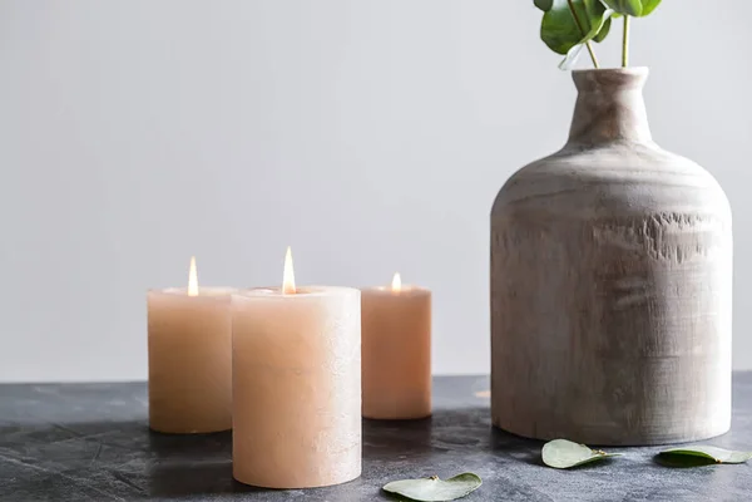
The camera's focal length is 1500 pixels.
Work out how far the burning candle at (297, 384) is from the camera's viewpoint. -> 81.4 cm
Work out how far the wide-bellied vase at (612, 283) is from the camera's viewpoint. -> 89.8 cm
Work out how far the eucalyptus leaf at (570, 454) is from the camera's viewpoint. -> 86.6 cm
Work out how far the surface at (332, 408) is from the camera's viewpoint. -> 82.1 cm
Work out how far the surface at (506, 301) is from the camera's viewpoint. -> 94.2 cm
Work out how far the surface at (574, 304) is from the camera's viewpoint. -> 90.3 cm
